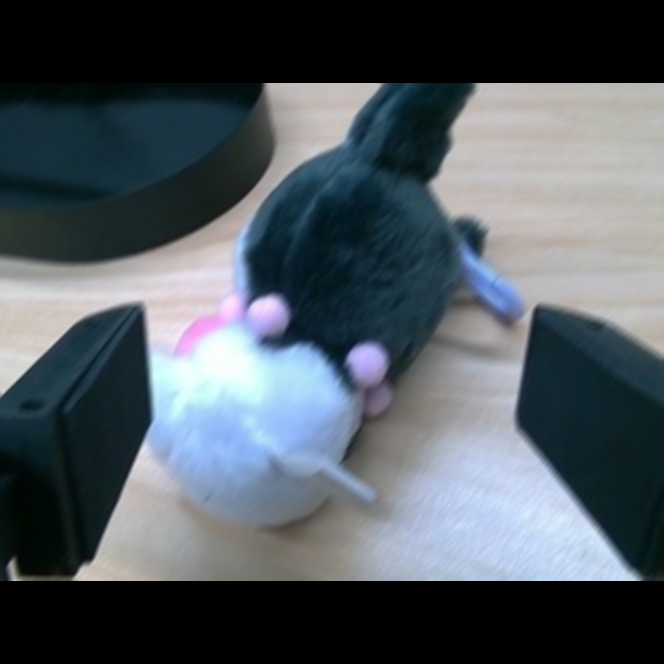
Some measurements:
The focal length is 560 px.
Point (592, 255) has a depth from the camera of 20cm.
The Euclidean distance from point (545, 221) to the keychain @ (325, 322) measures 12cm.
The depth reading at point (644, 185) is 23cm.
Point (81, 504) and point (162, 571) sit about 9cm from each other.
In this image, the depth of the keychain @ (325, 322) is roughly 13cm.
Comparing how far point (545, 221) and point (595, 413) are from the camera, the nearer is point (595, 413).
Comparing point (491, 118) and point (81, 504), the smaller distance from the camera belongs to point (81, 504).
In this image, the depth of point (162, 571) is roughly 15cm.
